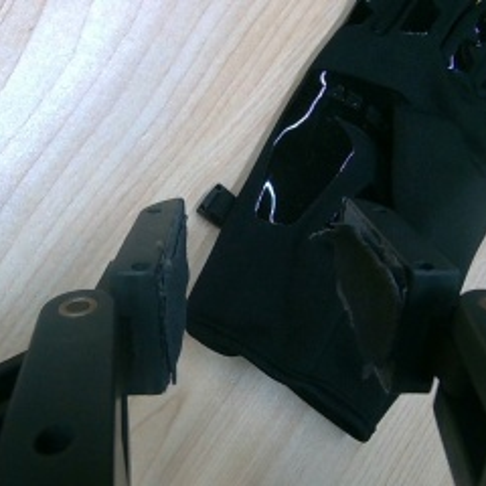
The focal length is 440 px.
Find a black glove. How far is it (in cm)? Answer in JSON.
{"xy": [408, 126], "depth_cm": 16.6}
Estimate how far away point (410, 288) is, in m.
0.076
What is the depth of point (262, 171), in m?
0.164
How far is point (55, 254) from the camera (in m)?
0.154
